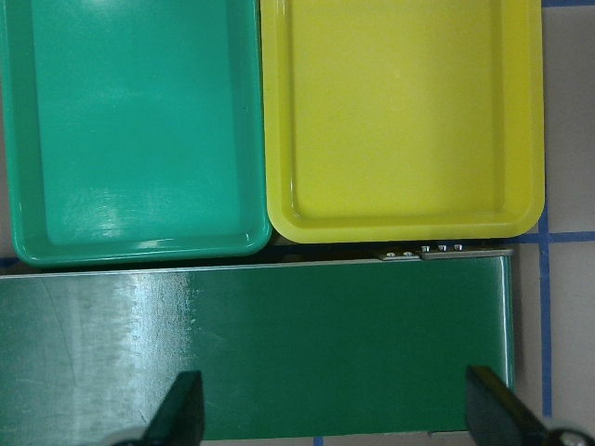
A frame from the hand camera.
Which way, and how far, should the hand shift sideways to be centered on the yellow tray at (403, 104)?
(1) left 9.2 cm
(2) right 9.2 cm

2

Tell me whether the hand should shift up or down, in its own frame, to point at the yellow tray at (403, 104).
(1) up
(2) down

1

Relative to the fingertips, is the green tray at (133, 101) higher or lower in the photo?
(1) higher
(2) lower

1

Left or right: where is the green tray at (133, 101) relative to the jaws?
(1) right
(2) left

2

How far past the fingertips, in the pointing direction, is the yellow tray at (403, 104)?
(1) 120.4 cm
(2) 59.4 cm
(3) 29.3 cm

3

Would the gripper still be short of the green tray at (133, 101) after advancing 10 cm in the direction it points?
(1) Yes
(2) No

1

